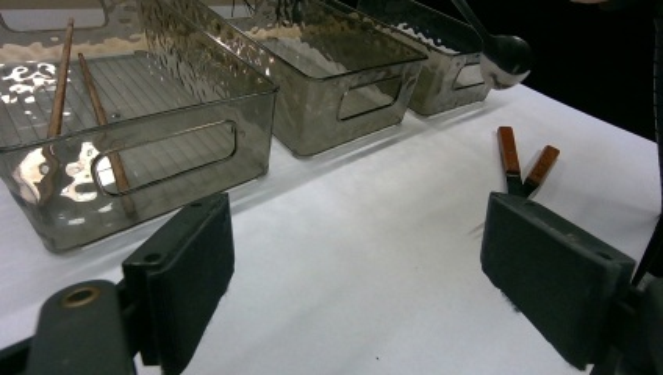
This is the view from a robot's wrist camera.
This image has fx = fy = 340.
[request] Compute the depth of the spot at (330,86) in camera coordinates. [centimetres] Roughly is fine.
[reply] 26 cm
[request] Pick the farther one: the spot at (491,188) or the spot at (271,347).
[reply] the spot at (491,188)
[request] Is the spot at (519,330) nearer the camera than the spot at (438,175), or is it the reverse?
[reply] the spot at (519,330)
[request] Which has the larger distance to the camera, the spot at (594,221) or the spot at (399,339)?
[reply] the spot at (594,221)
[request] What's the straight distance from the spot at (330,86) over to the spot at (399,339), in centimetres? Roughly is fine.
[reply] 18 cm
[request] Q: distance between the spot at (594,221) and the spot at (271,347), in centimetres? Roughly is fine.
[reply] 32 cm
